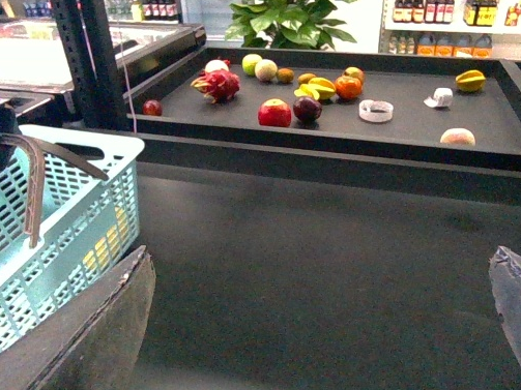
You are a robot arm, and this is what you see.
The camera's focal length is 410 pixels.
Operator: Camera distance of the basket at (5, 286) in cm?
Robot: 42cm.
Operator: Gripper needs to go left or right to reach the basket?
Robot: Left.
Operator: If I want the jaws centered on the basket vertically in the wrist view, how far up or down do I go in cm?
Robot: Down 25cm.
